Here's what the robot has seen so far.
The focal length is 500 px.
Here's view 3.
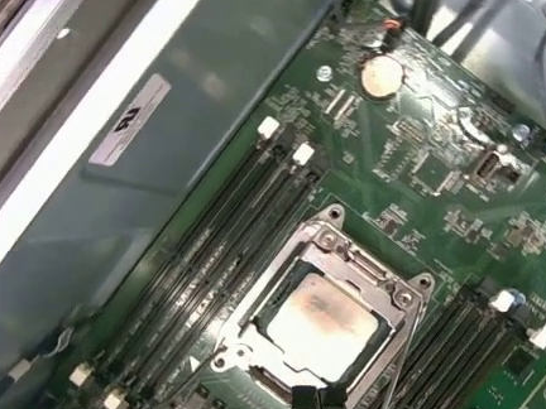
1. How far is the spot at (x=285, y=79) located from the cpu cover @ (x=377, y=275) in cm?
The distance from the spot at (x=285, y=79) to the cpu cover @ (x=377, y=275) is 10.6 centimeters.
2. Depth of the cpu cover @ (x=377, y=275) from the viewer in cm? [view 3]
Along the camera's viewing axis, the cpu cover @ (x=377, y=275) is 24.0 centimeters out.
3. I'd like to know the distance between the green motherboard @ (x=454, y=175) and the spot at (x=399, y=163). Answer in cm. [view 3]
The straight-line distance between the green motherboard @ (x=454, y=175) and the spot at (x=399, y=163) is 2.7 centimeters.
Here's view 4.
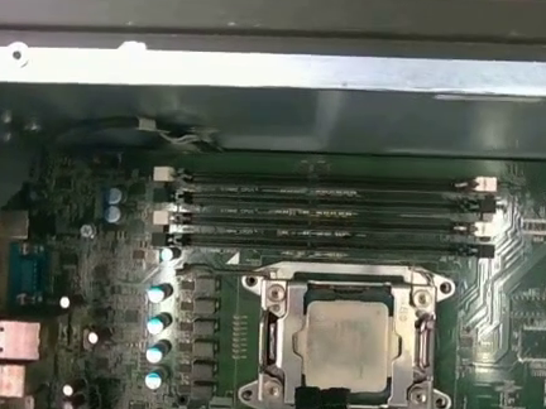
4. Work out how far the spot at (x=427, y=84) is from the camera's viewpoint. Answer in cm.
The camera is separated from the spot at (x=427, y=84) by 9.5 centimeters.
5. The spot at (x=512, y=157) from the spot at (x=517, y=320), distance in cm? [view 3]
Between the spot at (x=512, y=157) and the spot at (x=517, y=320), the distance is 7.9 centimeters.
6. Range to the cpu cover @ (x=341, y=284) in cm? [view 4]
The camera depth at the cpu cover @ (x=341, y=284) is 23.7 centimeters.
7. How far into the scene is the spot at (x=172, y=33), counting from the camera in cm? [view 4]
The spot at (x=172, y=33) lies at roughly 9.8 centimeters from the camera.
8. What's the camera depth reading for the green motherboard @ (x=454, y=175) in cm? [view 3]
From where the picture was taken, the green motherboard @ (x=454, y=175) is about 24.5 centimeters away.
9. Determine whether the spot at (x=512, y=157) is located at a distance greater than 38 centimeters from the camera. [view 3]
no
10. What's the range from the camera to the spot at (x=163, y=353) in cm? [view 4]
The depth of the spot at (x=163, y=353) is 24.0 centimeters.
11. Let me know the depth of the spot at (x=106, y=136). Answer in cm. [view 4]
The range from the camera to the spot at (x=106, y=136) is 22.5 centimeters.
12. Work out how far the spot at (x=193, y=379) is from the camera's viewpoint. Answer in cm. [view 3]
The camera depth at the spot at (x=193, y=379) is 24.9 centimeters.
